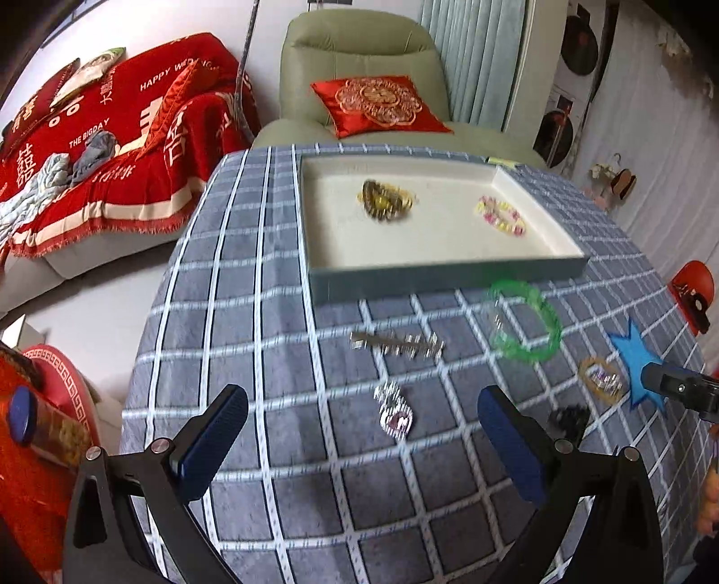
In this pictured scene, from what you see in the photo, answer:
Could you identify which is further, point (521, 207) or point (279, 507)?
point (521, 207)

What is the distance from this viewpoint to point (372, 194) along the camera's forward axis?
0.877 ft

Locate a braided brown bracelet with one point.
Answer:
(602, 380)

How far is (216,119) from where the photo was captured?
1.901 ft

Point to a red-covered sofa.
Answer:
(112, 94)

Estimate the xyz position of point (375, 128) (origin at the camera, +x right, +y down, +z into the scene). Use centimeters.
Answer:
(4.1, -56.5, 74.6)

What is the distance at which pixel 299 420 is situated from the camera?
147 mm

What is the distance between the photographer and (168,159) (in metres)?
0.57

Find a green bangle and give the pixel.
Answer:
[526, 321]

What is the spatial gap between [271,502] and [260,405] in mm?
58

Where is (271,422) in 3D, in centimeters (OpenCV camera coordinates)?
(-5.3, 6.7, 14.5)

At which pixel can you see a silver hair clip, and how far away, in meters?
(398, 344), 0.180 meters

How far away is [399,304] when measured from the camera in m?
0.20

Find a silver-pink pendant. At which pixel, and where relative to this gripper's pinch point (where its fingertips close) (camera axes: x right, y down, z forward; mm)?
(396,411), offset (20, 26, 23)

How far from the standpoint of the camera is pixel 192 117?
1.742ft

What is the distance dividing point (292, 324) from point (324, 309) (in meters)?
0.03

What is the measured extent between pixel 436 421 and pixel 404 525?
0.07m

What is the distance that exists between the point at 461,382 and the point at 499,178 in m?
0.33

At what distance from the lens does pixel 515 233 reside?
27.9 cm

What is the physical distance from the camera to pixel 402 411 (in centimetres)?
15.4

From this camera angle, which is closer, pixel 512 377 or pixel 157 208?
pixel 512 377

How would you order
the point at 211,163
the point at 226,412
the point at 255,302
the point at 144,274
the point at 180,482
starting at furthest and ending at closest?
the point at 144,274
the point at 211,163
the point at 255,302
the point at 226,412
the point at 180,482

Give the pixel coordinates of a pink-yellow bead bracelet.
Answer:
[501,216]
